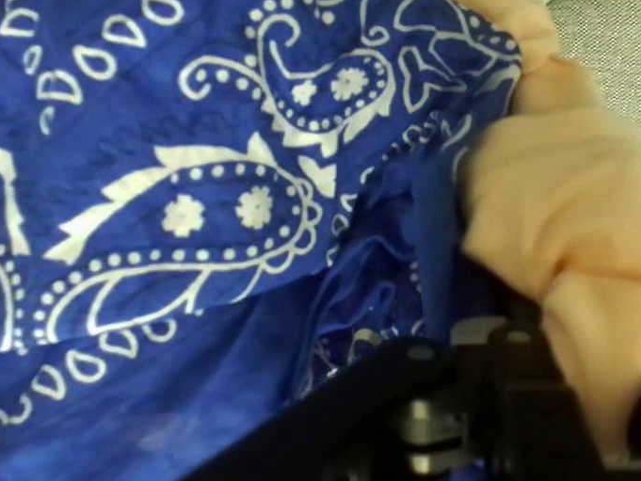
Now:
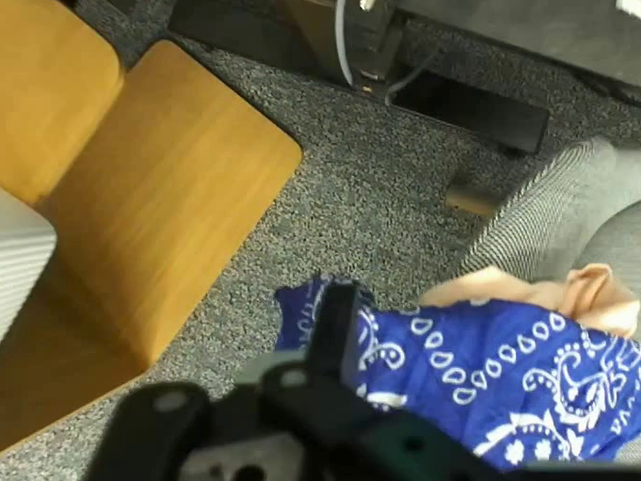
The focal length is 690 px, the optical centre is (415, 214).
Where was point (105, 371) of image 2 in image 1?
hidden
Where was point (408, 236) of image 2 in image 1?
hidden
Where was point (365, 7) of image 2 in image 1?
out of view
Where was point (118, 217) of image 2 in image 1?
out of view
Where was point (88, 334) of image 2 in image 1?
out of view
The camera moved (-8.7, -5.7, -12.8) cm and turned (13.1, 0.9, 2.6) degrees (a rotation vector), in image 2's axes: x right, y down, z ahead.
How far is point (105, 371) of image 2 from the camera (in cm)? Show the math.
In image 1: hidden, so can't triangulate
Depth ≈ 108.8 cm
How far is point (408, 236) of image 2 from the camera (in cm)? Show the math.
In image 1: hidden, so can't triangulate
Depth ≈ 115.5 cm
